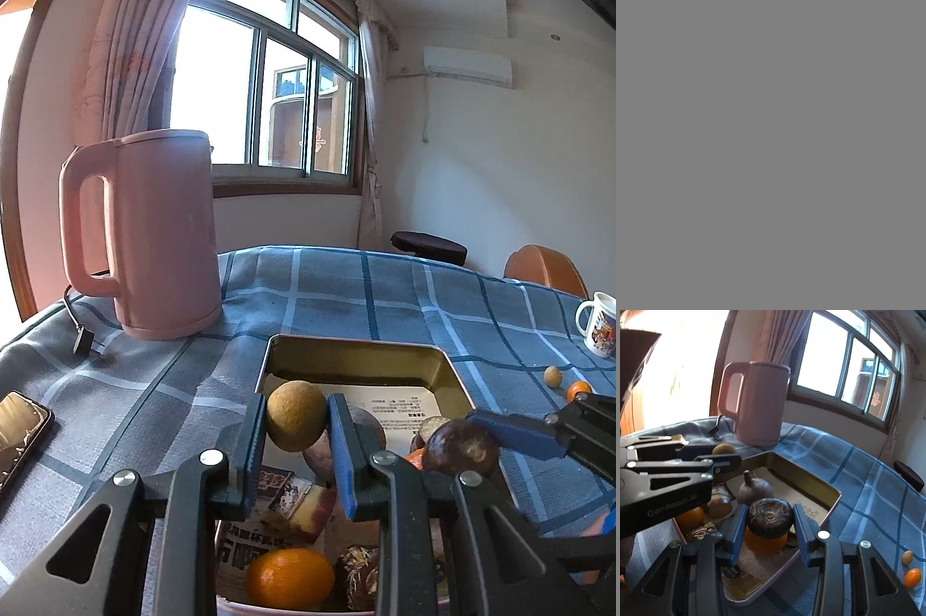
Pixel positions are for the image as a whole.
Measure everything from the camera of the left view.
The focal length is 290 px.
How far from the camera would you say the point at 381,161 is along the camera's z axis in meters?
2.42

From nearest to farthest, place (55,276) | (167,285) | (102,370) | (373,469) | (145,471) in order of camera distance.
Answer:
1. (373,469)
2. (145,471)
3. (102,370)
4. (167,285)
5. (55,276)

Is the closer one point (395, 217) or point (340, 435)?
point (340, 435)

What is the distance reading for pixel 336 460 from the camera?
0.09 meters

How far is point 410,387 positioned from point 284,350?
0.12m

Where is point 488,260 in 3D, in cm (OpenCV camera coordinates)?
(159.3, -43.7, 219.9)

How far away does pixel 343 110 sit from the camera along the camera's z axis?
1992mm

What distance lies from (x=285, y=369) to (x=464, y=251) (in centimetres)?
212.6

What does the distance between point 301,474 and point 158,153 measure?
30.0 cm

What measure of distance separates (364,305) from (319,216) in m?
1.66

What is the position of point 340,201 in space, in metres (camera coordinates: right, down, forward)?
(0.252, -0.816, 2.114)

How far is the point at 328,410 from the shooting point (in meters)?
0.11

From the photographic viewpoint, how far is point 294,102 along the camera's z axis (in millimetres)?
1520

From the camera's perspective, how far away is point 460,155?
201.9 centimetres

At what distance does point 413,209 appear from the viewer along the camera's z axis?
7.994 ft

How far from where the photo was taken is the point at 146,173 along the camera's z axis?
23.1cm

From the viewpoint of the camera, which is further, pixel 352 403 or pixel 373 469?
pixel 352 403
